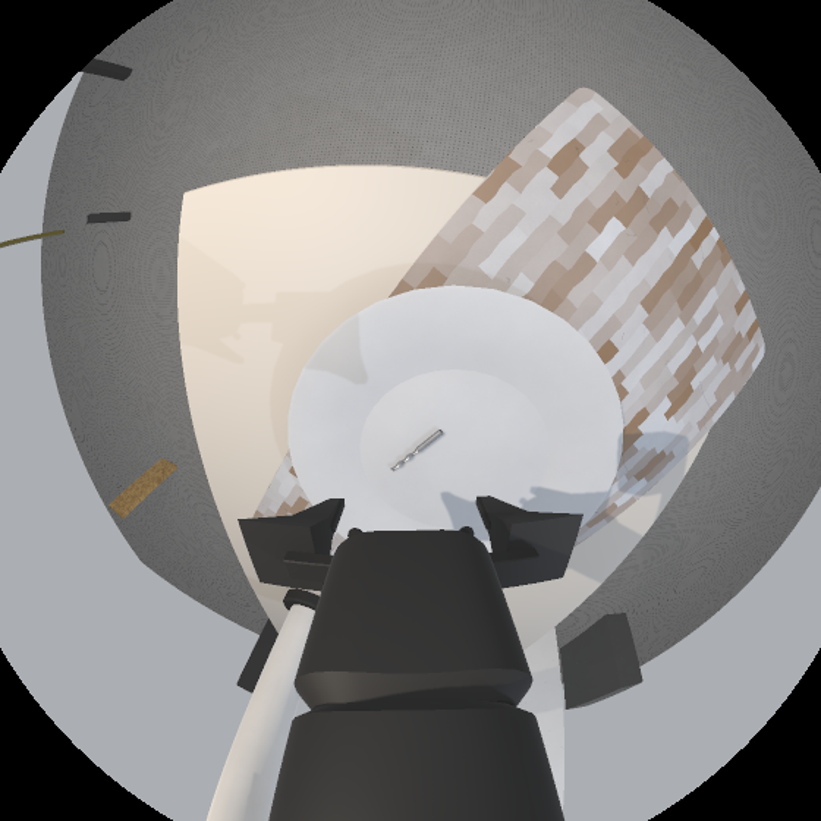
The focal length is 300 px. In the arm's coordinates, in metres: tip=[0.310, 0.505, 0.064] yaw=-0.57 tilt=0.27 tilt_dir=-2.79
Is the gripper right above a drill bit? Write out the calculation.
Drill bit: pixel (418, 449)
Where the gripper would land: (427, 427)
Error right in the picture ≈ -0.005 m
Error up in the picture ≈ -0.016 m
Picture right, in the arm's axes = (cos(yaw), sin(yaw)) = (cos(-0.57), sin(-0.57)) = (0.842, -0.540)
Picture up, in the arm's axes = (-sin(yaw), cos(yaw)) = (0.540, 0.842)
Move = error right · picture right + error up · picture up = -0.005 · (0.842, -0.540) + (-0.016) · (0.540, 0.842) = (-0.013, -0.011) m
Goal = tip + move = (0.310, 0.505) + (-0.013, -0.011) = (0.297, 0.494) m
Length of the move = √((-0.013)² + (-0.011)²) = 0.017 m
Lined up (within 0.02 m)? 0.017 < 0.02, so yes
